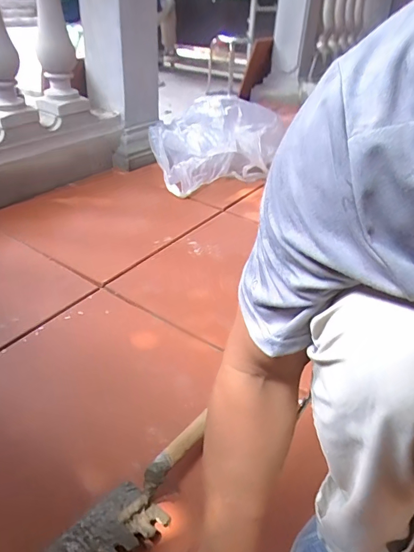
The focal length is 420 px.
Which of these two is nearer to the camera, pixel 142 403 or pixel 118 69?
pixel 142 403

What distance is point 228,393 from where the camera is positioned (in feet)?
1.28

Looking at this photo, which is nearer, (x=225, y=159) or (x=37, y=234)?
(x=37, y=234)

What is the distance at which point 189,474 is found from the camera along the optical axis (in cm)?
58.9

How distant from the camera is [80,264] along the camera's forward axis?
3.823 feet

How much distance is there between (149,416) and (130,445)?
0.184ft

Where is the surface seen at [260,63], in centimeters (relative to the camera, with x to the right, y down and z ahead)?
(30.0, -119.7, 233.6)

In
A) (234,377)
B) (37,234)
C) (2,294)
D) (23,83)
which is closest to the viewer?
(234,377)

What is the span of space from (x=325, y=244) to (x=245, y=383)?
194mm

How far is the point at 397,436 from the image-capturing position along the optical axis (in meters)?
0.24

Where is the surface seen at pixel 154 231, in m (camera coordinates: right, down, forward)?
(-0.162, -0.139, 1.282)

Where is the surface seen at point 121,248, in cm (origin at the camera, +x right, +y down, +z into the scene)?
(-25.5, -8.1, 123.3)

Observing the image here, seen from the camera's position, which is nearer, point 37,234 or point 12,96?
point 37,234

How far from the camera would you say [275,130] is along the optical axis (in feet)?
4.93

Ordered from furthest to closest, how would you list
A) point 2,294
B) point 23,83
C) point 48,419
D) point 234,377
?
point 23,83, point 2,294, point 48,419, point 234,377

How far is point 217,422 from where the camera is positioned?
390mm

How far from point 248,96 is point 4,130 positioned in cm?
159.1

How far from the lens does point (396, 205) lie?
0.661 ft

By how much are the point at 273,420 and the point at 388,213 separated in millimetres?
257

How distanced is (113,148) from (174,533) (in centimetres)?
128.5

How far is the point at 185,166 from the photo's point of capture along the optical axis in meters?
1.35

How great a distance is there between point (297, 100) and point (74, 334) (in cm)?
212.3

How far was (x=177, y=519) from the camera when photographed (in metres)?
0.54
